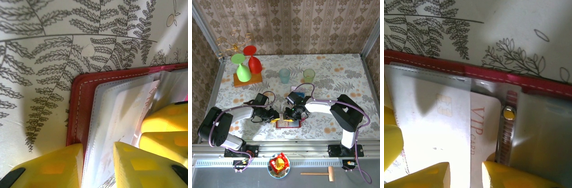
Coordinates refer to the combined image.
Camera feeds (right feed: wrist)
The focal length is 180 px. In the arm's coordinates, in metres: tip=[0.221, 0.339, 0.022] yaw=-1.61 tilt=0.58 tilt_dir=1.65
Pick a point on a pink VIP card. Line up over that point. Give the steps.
Pink VIP card: pixel (478, 130)
Spot straight below the gripper: (474, 161)
Error right in the picture ≈ 0.003 m
Error up in the picture ≈ 0.023 m
Picture right, in the arm's axes = (cos(yaw), sin(yaw)) = (cos(-1.61), sin(-1.61)) = (-0.039, -0.999)
Picture up, in the arm's axes = (-sin(yaw), cos(yaw)) = (0.999, -0.039)
Move = error right · picture right + error up · picture up = 0.003 · (-0.039, -0.999) + 0.023 · (0.999, -0.039) = (0.023, -0.004) m
Goal = tip + move = (0.221, 0.339) + (0.023, -0.004) = (0.244, 0.335) m
Distance to move = √(0.023² + (-0.004)²) = 0.023 m
Lined up to begin with (within 0.02 m)? 0.023 ≥ 0.02, so no
